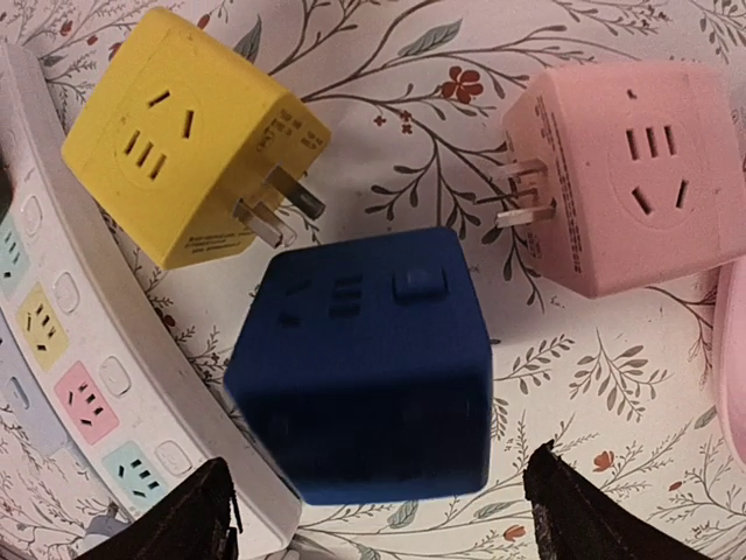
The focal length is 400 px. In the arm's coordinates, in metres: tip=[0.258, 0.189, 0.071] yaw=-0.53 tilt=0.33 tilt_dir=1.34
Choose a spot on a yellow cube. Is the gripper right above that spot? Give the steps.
Yellow cube: pixel (188, 133)
Going straight down, the gripper lands at: (380, 481)
Offset right in the image ≈ -0.047 m
Offset up in the image ≈ 0.091 m
Image right, in the arm's axes = (cos(yaw), sin(yaw)) = (cos(-0.53), sin(-0.53)) = (0.863, -0.506)
Image up, in the arm's axes = (-sin(yaw), cos(yaw)) = (0.506, 0.863)
Move = offset right × image right + offset up × image up = -0.047 × (0.863, -0.506) + 0.091 × (0.506, 0.863) = (0.005, 0.102) m
Goal = tip + move = (0.258, 0.189) + (0.005, 0.102) = (0.263, 0.291) m
Length of the move = √(0.005² + 0.102²) = 0.102 m
Lined up (within 0.02 m)? 0.102 ≥ 0.02, so no
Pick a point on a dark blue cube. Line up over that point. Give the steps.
Dark blue cube: pixel (367, 368)
Going straight down, the gripper lands at: (380, 481)
Offset right in the image ≈ -0.001 m
Offset up in the image ≈ 0.035 m
Image right, in the arm's axes = (cos(yaw), sin(yaw)) = (cos(-0.53), sin(-0.53)) = (0.863, -0.506)
Image up, in the arm's axes = (-sin(yaw), cos(yaw)) = (0.506, 0.863)
Move = offset right × image right + offset up × image up = -0.001 × (0.863, -0.506) + 0.035 × (0.506, 0.863) = (0.017, 0.031) m
Goal = tip + move = (0.258, 0.189) + (0.017, 0.031) = (0.275, 0.220) m
Length of the move = √(0.017² + 0.031²) = 0.035 m
Lined up before the move (within 0.02 m)? 0.035 ≥ 0.02, so no
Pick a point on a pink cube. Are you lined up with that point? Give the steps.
Pink cube: pixel (635, 175)
Going straight down, the gripper lands at: (380, 481)
Offset right in the image ≈ 0.064 m
Offset up in the image ≈ 0.076 m
Image right, in the arm's axes = (cos(yaw), sin(yaw)) = (cos(-0.53), sin(-0.53)) = (0.863, -0.506)
Image up, in the arm's axes = (-sin(yaw), cos(yaw)) = (0.506, 0.863)
Move = offset right × image right + offset up × image up = 0.064 × (0.863, -0.506) + 0.076 × (0.506, 0.863) = (0.094, 0.033) m
Goal = tip + move = (0.258, 0.189) + (0.094, 0.033) = (0.352, 0.222) m
Length of the move = √(0.094² + 0.033²) = 0.100 m
Lined up (within 0.02 m)? 0.100 ≥ 0.02, so no
